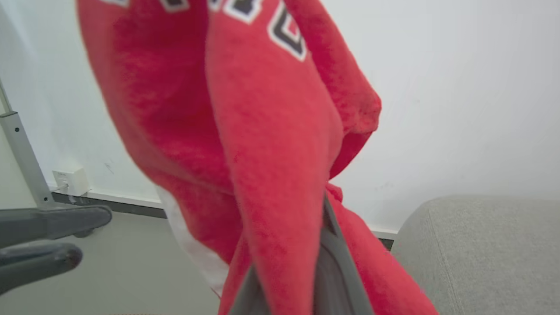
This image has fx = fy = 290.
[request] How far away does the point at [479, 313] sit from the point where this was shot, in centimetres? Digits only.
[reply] 25.1
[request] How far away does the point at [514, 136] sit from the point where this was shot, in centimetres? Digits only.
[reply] 56.6
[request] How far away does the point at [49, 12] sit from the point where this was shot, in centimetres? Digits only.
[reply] 78.0
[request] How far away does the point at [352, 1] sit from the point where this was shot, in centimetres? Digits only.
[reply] 57.0
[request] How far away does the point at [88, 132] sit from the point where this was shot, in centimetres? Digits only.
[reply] 91.3
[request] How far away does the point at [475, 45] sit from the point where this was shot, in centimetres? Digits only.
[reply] 52.8
